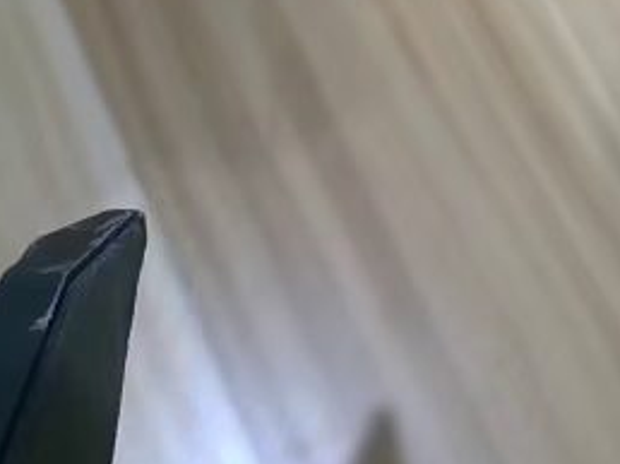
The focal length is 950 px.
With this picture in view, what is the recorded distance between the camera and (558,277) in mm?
257

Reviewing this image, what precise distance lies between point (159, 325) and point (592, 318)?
11.4 centimetres

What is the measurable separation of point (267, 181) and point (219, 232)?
0.063ft

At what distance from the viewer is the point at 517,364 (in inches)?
9.73

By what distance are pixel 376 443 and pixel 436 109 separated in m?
0.095

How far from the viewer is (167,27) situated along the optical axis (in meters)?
0.261

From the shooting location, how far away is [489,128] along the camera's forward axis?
0.884 ft

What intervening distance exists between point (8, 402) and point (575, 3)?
24.7cm

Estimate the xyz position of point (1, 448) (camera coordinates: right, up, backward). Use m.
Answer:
(-0.026, -0.018, -0.082)

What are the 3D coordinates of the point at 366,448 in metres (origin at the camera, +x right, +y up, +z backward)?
(0.014, -0.052, -0.233)

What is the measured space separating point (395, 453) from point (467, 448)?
0.061 ft

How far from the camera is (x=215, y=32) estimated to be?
263 millimetres

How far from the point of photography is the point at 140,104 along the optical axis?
0.825ft

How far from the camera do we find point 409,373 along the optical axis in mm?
241

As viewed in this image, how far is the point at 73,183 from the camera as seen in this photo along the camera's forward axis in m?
0.241

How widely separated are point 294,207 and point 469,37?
78 mm

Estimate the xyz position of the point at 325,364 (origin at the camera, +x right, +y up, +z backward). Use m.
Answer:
(0.004, -0.032, -0.238)

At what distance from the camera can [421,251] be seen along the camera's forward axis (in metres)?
0.253
